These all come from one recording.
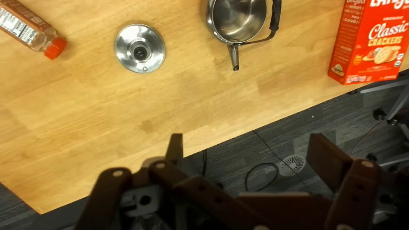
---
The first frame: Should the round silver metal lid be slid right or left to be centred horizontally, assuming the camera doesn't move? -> Right.
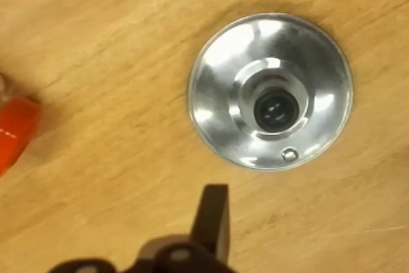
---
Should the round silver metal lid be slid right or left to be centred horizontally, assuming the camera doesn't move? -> Left.
